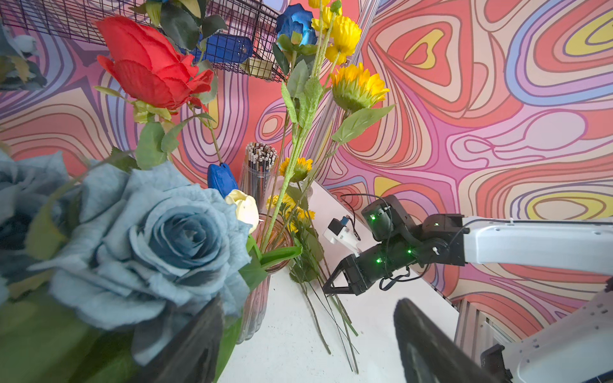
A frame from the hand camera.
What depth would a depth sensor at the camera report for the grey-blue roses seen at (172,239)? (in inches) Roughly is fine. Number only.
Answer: 4
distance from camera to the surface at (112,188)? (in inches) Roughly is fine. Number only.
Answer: 4
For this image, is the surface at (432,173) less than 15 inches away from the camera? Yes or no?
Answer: No
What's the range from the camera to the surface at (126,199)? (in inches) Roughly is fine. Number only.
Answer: 4
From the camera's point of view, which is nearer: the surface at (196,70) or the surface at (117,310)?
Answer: surface at (117,310)
